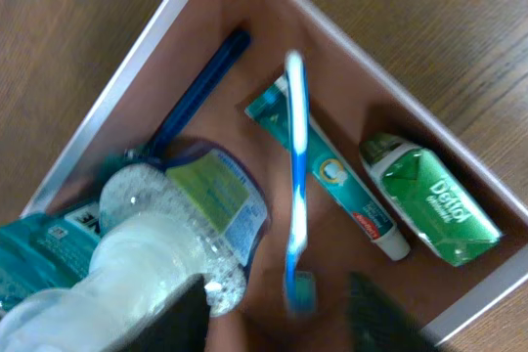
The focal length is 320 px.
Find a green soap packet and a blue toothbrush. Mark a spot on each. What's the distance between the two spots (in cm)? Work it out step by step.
Green soap packet: at (449, 221), depth ≈ 13.5 cm
Blue toothbrush: at (298, 279), depth ≈ 24.9 cm
Offset across the image ≈ 8.4 cm
Depth offset = 24.9 − 13.5 = 11.4 cm
Straight-line distance = √(offset across the image² + depth offset²) = √(8.4² + 11.4²) = 14.2 cm
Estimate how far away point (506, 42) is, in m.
0.195
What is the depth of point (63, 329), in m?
0.083
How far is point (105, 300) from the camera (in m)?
0.095
